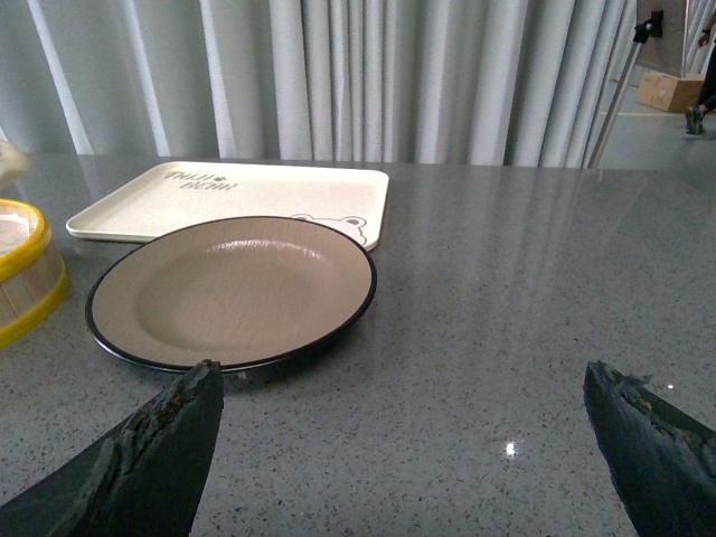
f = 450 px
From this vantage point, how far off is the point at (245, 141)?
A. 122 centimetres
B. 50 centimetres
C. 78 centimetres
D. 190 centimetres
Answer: C
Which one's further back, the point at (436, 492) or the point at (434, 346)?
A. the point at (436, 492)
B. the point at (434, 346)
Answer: B
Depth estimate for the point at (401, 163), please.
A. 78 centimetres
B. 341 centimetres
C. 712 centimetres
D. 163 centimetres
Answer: A
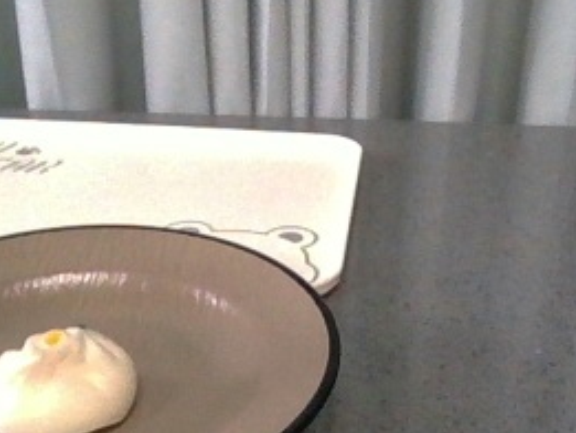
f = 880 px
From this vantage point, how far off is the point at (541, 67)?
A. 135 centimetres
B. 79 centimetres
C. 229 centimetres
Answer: B
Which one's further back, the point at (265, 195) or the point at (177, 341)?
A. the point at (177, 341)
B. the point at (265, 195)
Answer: B
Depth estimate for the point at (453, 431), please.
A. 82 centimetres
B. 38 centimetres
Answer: B
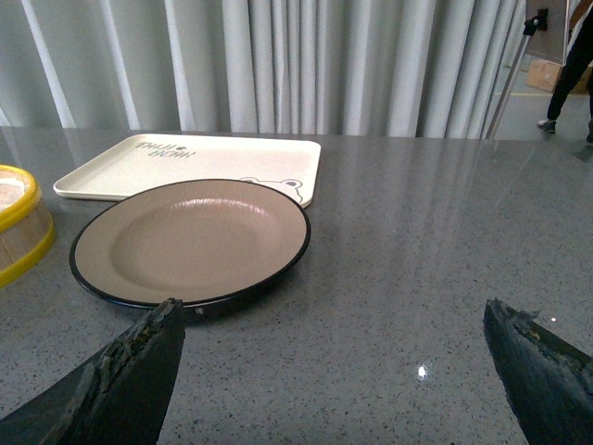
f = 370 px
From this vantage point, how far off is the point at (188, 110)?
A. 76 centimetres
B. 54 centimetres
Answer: A
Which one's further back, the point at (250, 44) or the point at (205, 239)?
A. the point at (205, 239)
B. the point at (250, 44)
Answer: B
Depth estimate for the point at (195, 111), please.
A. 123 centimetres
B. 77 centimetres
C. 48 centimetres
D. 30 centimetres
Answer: B
